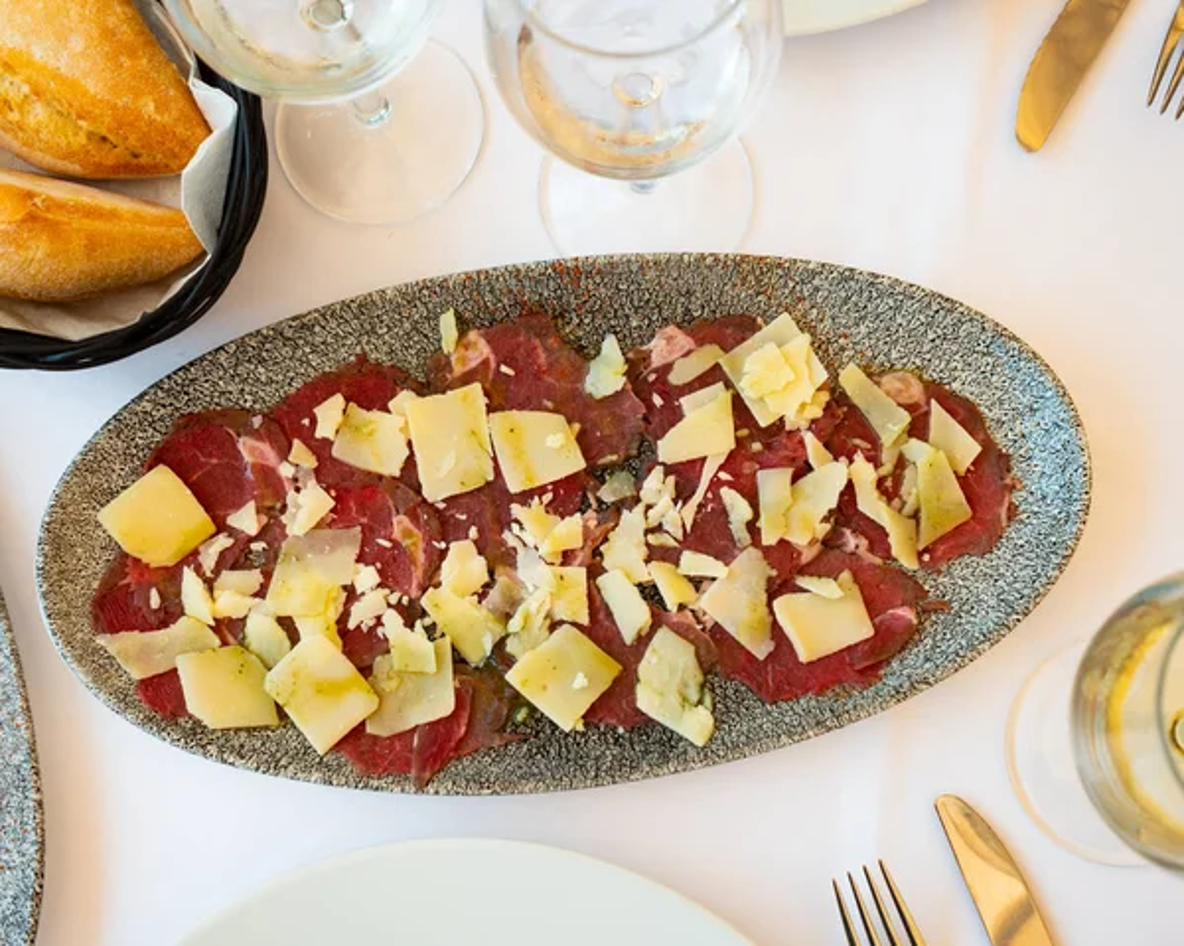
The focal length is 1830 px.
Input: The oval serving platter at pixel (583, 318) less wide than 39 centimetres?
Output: yes
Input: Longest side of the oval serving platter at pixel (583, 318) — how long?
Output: That's around 35.9 centimetres.
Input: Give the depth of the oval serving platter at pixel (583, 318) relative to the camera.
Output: Close to 64.4 centimetres.
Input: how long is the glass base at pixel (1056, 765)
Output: I'd put the glass base at pixel (1056, 765) at 6.8 centimetres.
